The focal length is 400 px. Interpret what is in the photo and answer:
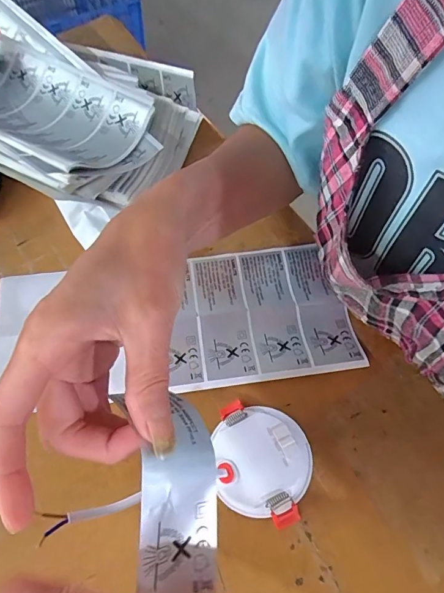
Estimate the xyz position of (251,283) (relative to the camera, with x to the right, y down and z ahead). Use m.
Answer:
(0.026, -0.010, 0.359)

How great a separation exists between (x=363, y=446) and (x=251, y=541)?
106 mm

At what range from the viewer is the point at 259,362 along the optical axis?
313mm

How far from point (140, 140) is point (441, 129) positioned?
27.7 centimetres

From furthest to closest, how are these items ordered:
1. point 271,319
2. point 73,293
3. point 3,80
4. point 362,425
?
point 3,80, point 271,319, point 362,425, point 73,293

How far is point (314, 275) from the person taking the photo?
0.36m

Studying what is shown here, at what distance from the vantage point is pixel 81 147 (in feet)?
1.24

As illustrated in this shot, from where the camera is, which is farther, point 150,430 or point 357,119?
point 357,119

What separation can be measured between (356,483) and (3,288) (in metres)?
0.32

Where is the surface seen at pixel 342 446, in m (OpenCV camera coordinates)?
(0.089, 0.112, 0.288)

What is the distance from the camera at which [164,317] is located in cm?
17.2

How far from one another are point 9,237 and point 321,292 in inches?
11.65

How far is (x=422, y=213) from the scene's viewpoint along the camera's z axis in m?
0.22

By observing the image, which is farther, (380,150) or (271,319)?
(271,319)

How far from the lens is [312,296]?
1.159 feet

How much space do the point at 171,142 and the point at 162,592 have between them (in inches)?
15.55

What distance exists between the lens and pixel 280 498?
24.1 centimetres

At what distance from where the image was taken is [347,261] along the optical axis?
0.21 meters

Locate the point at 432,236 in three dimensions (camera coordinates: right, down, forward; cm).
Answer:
(11.3, -3.2, 22.2)

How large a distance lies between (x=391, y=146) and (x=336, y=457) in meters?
0.21

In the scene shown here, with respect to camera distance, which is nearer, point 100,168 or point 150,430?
point 150,430

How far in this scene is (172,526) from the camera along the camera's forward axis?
0.547 ft

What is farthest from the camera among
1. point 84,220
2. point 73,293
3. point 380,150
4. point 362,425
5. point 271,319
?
point 84,220
